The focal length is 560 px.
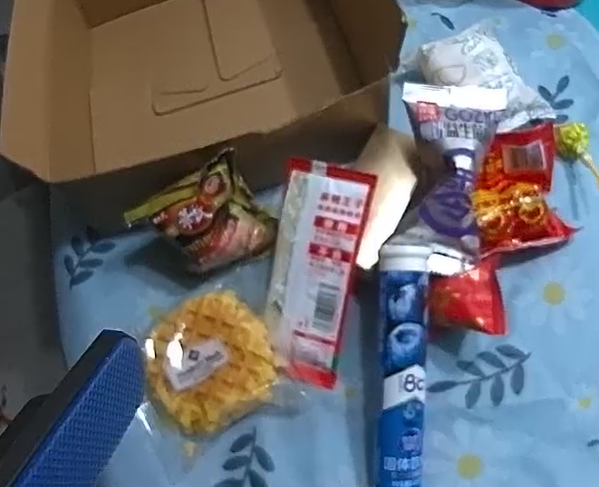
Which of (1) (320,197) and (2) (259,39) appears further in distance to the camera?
(2) (259,39)

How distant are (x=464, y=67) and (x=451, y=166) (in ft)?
0.380

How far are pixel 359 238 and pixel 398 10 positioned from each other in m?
0.139

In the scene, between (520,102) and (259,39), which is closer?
(520,102)

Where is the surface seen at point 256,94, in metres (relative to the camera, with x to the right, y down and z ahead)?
(-0.036, -0.118, 0.439)

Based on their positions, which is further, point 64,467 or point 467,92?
point 467,92

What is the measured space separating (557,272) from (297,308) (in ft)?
0.574

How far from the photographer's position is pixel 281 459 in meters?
0.325

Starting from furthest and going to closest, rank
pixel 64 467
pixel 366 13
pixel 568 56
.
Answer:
pixel 568 56 → pixel 366 13 → pixel 64 467

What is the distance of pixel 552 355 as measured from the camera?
328mm

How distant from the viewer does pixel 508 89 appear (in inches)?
14.91

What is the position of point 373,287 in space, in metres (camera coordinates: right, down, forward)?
(0.048, 0.029, 0.363)

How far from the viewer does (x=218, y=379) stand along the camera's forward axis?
0.329m

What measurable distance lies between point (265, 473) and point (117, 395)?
0.243 meters

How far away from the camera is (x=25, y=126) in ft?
1.096

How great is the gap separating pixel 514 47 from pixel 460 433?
32.2 centimetres

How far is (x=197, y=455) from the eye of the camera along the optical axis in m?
0.332

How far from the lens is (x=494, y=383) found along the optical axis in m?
0.328

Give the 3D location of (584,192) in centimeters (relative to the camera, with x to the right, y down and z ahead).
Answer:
(20.8, -3.3, 37.0)

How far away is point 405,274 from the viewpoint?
30.4cm

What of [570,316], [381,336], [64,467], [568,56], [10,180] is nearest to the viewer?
[64,467]

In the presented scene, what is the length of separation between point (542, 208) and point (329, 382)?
179 mm

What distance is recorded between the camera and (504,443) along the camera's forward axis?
0.311 meters
